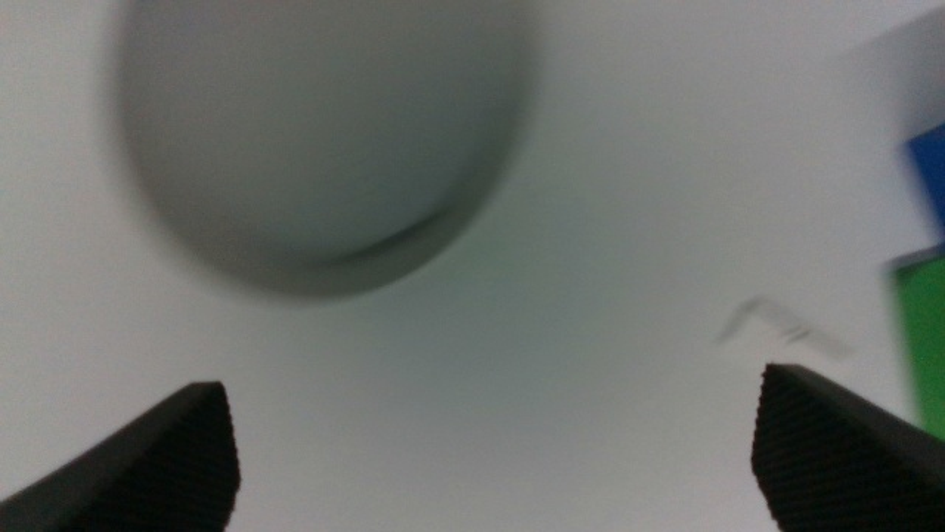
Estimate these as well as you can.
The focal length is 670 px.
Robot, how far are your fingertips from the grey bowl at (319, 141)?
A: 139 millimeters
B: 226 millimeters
B
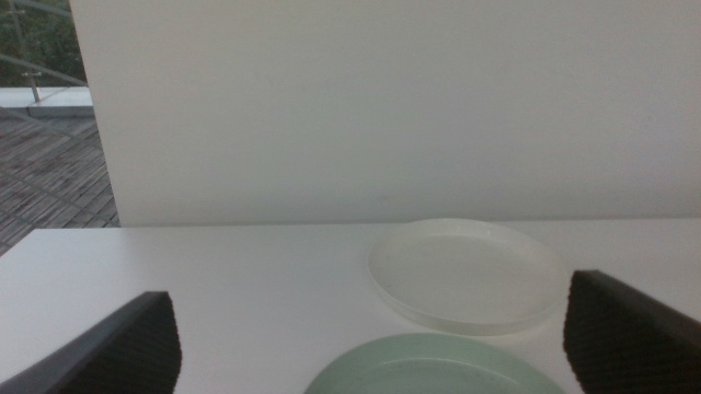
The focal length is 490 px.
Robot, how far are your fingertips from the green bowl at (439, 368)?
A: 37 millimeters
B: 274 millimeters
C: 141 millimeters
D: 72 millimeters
B
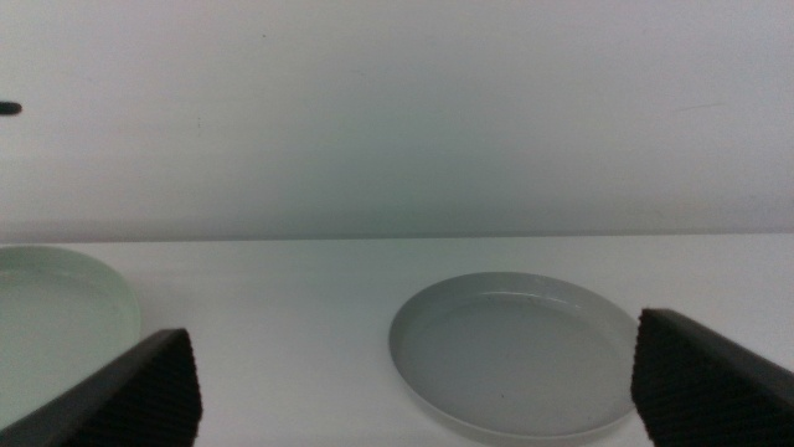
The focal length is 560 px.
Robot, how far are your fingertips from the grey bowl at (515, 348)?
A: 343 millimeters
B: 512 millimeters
A
